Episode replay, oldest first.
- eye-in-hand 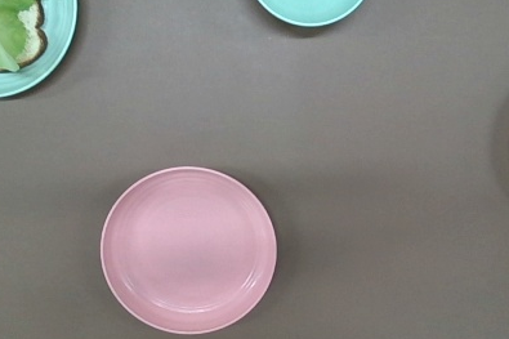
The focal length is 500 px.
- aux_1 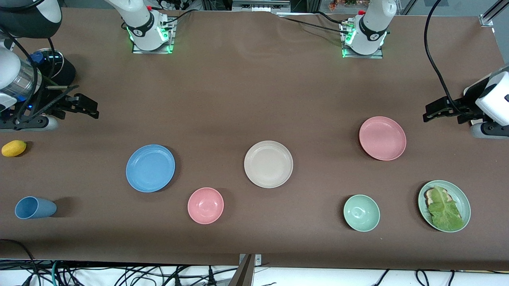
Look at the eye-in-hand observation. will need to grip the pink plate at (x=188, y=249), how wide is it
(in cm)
about 19.9 centimetres
